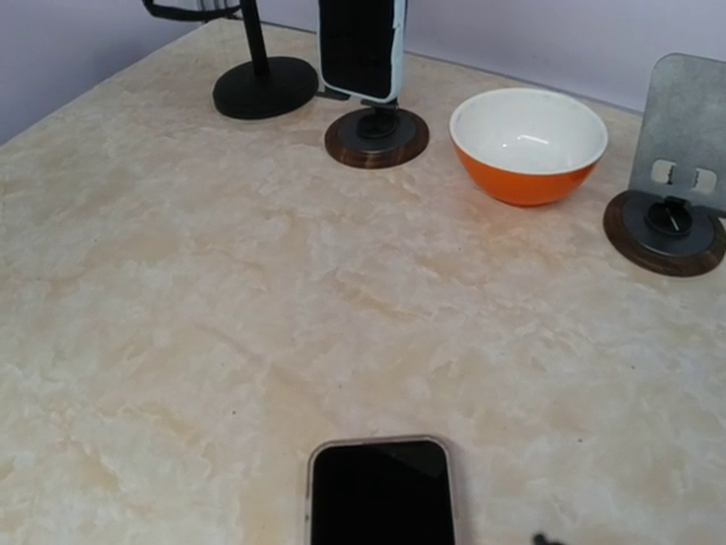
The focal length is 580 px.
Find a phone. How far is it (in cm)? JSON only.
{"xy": [381, 493], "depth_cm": 28.0}
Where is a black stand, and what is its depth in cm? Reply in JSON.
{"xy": [266, 87], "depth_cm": 57.5}
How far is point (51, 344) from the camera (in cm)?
38.1
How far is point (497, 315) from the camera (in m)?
0.365
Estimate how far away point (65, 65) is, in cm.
67.3
